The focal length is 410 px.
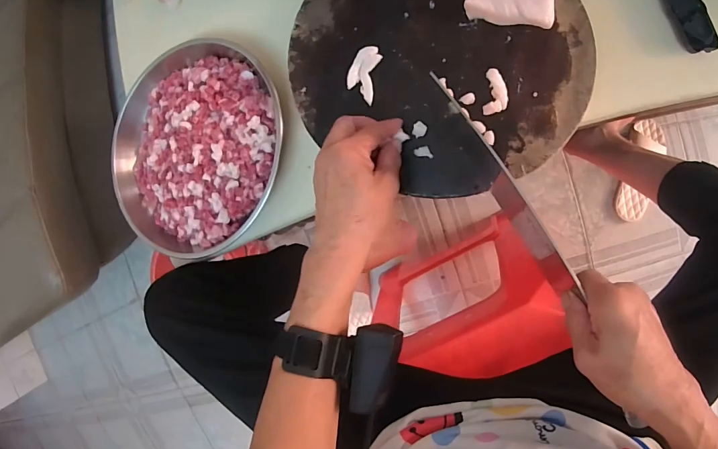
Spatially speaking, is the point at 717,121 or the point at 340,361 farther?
the point at 717,121

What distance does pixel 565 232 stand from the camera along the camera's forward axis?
0.85 m

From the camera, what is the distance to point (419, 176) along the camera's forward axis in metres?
0.40

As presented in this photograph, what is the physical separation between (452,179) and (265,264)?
24.6 centimetres

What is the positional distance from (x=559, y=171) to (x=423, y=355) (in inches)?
23.25

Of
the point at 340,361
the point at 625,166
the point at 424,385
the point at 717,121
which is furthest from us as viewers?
the point at 717,121

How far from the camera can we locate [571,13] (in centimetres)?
34.0

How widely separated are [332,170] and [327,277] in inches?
3.33

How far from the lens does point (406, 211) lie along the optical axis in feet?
3.00

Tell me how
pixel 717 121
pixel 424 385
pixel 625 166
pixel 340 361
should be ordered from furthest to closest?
pixel 717 121
pixel 625 166
pixel 424 385
pixel 340 361

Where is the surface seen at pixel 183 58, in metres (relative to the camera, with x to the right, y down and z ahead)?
(-0.235, -0.225, 0.485)

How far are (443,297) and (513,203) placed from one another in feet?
0.88

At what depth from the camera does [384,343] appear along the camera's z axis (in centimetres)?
29.4

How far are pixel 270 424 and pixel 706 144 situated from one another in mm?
1054

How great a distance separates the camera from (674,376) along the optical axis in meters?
0.20

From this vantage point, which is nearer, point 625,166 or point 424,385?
point 424,385

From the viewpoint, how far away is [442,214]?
2.948 feet

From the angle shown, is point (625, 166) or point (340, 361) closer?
point (340, 361)

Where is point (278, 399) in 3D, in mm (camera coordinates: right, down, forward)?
(-65, 130, 292)

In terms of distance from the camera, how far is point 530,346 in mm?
411

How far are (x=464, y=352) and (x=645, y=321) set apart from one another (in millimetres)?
241

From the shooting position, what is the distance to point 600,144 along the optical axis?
577mm

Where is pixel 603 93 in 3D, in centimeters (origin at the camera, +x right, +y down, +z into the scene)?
(24.9, -14.9, 36.6)
